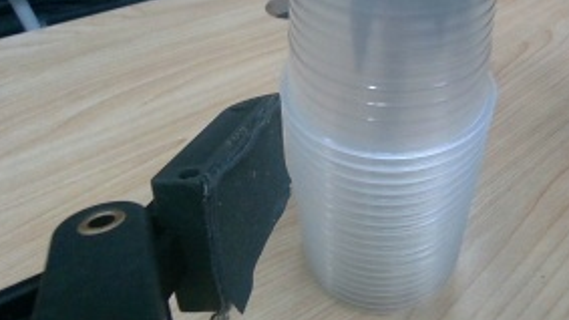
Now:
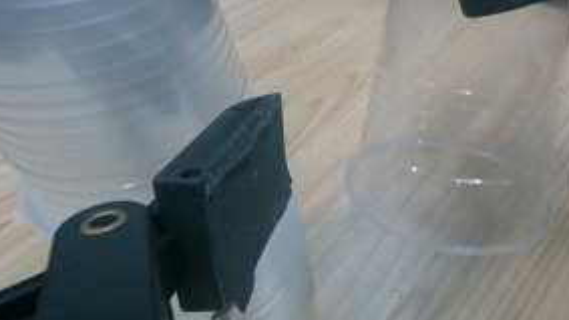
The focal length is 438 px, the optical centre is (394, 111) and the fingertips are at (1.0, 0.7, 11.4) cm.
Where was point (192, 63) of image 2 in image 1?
[469, 12]
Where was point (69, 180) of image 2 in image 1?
[322, 75]
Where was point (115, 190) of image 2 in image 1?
[362, 107]
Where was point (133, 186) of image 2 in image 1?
[373, 105]
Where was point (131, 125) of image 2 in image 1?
[398, 52]
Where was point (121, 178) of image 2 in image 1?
[366, 93]
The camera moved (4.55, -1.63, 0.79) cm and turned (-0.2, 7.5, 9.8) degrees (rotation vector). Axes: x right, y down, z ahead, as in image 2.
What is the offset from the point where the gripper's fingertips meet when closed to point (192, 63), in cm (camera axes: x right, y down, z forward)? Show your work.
Match in image 1: (469, 12)
Lens distortion: small
With the camera's turn undone = (469, 12) rotated by (0.2, -7.5, -9.8) degrees = (393, 5)
Parallax in x = 393 - 192 = 201 px
Pixels from centre = 393 - 394 = -1 px
Depth = (focal length * move right - pixels from centre * move ahead) / parallax = (438 * 4.55 - (-1) * 0.79) / 201 = (1992.9 - (-0.79)) / 201 = 1993.69 / 201 = 9.9 cm
Right of the camera = (x - centre x) * depth / focal length = (192 - 394) * 9.9 / 438 = -4.6 cm
Down from the camera = (y - centre y) * depth / focal length = (63 - 111) * 9.9 / 438 = -1.1 cm
Offset = (right, down, depth) - fingertips = (-4.6, -1.1, 9.9) - (1.0, 0.7, 11.4) = (-5.6, -1.8, -1.5) cm
Between the fingers? no
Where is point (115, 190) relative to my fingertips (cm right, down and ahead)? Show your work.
Match in image 1: (362, 107)
Lens distortion: small
With the camera's turn undone = (362, 107) rotated by (0.2, -7.5, -9.8) degrees = (303, 116)
Parallax in x = 303 - 115 = 188 px
Pixels from centre = 303 - 394 = -91 px
Depth = (focal length * move right - pixels from centre * move ahead) / parallax = (438 * 4.55 - (-91) * 0.79) / 188 = (1992.9 - (-71.89)) / 188 = 2064.79 / 188 = 11.0 cm
Right of the camera = (x - centre x) * depth / focal length = (115 - 394) * 11.0 / 438 = -7.0 cm
Down from the camera = (y - centre y) * depth / focal length = (190 - 111) * 11.0 / 438 = 2.0 cm
Offset = (right, down, depth) - fingertips = (-7.0, 2.0, 11.0) - (1.0, 0.7, 11.4) = (-8.0, 1.3, -0.4) cm
Between the fingers? no
